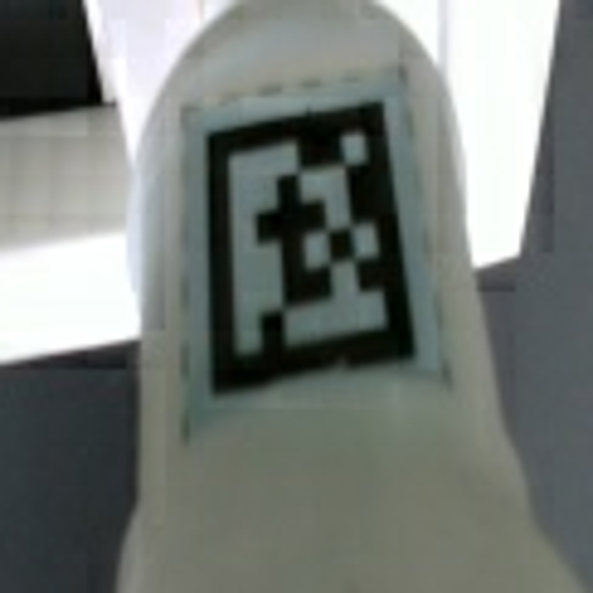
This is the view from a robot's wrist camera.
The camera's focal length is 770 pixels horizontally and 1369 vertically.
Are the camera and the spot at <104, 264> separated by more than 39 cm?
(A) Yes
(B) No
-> (B)
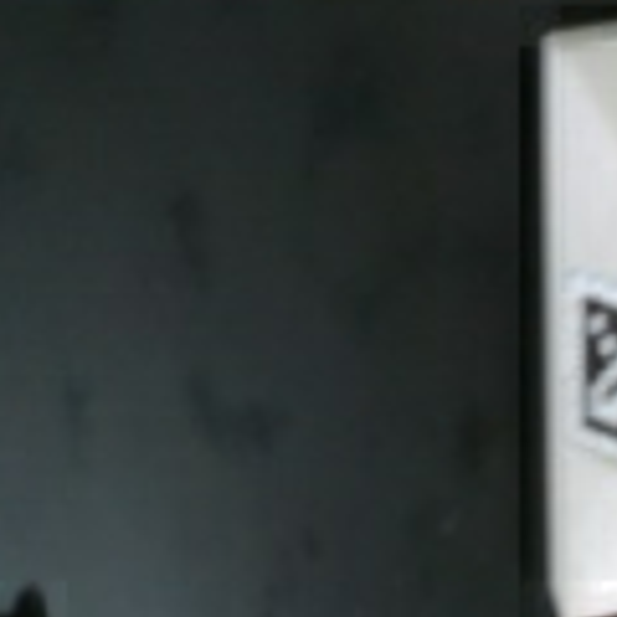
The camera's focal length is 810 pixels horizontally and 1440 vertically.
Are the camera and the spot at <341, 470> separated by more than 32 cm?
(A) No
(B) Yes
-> (A)
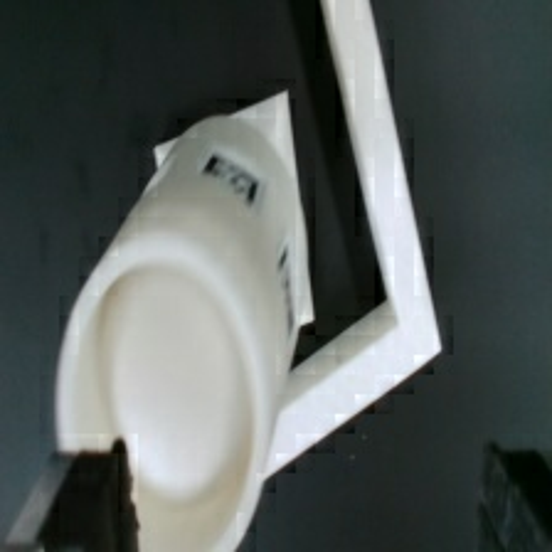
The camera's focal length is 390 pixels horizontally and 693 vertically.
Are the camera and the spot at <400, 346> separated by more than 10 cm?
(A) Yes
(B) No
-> (A)
